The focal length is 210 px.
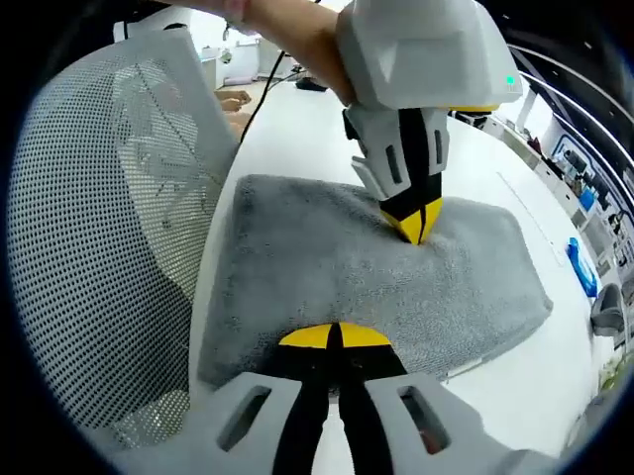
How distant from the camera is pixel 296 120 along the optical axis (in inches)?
13.18

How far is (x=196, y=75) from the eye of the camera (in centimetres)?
15.8

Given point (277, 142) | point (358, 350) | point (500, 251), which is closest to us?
point (358, 350)

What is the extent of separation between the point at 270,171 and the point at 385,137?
15.2 cm

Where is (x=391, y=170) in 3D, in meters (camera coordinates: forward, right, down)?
(0.125, 0.040, -0.038)

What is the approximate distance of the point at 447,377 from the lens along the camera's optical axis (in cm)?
10.6

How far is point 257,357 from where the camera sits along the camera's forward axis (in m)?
0.100

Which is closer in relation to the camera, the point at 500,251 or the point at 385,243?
the point at 385,243

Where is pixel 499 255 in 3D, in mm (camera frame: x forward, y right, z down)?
(185, 202, 30)

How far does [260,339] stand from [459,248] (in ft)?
0.610

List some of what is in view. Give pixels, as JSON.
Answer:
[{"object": "mesh chair", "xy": [109, 247]}]

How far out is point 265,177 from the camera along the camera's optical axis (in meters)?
0.183

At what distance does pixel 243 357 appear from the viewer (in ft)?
0.323

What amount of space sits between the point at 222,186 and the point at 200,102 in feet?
0.364

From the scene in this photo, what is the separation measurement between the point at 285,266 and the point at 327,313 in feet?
0.138

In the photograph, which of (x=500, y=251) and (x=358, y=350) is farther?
(x=500, y=251)

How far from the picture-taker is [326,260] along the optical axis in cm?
14.6

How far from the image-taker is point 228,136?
0.776ft
